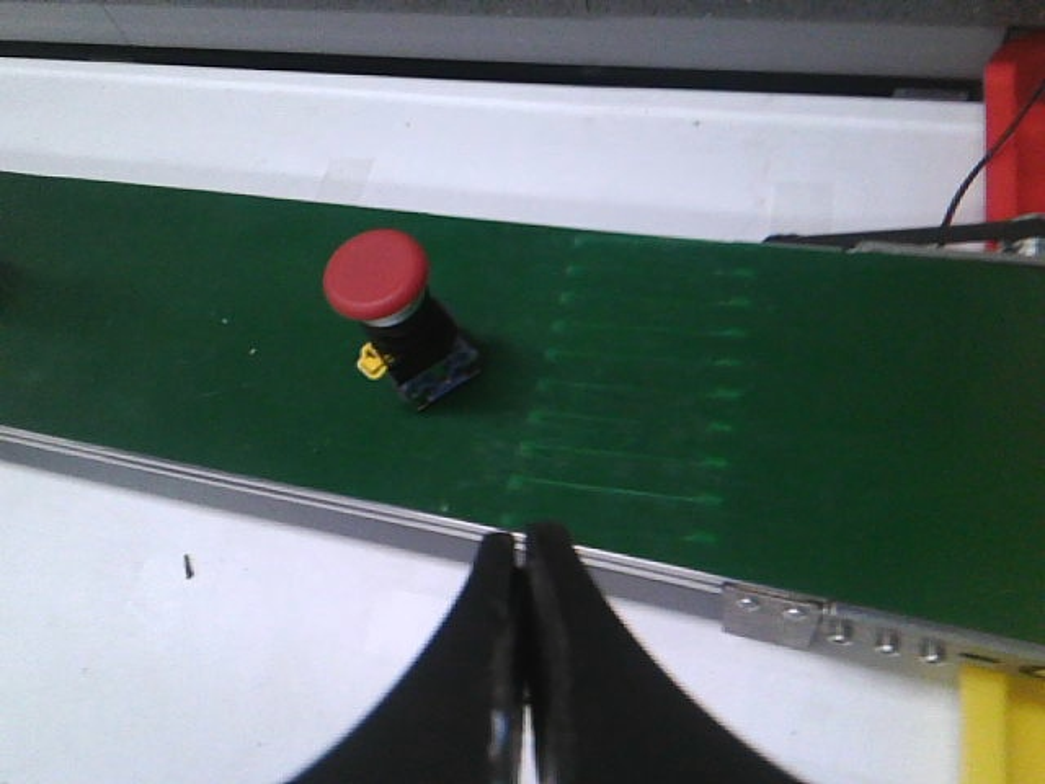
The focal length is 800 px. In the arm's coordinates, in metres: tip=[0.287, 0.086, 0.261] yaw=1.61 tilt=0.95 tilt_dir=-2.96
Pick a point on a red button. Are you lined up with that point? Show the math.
Red button: at (376, 273)
Spot straight below the gripper: (645, 761)
Gap right in the picture: about -0.071 m
Gap up in the picture: about 0.147 m
Picture right, in the arm's axes = (cos(yaw), sin(yaw)) = (cos(1.61), sin(1.61)) = (-0.039, 0.999)
Picture up, in the arm's axes = (-sin(yaw), cos(yaw)) = (-0.999, -0.039)
Move = gap right * picture right + gap up * picture up = -0.071 * (-0.039, 0.999) + 0.147 * (-0.999, -0.039) = (-0.144, -0.077) m
New position = tip + move = (0.287, 0.086) + (-0.144, -0.077) = (0.143, 0.009) m
Length of the move = sqrt((-0.144)^2 + (-0.077)^2) = 0.163 m
Lined up (within 0.02 m)? 0.163 >= 0.02, so no
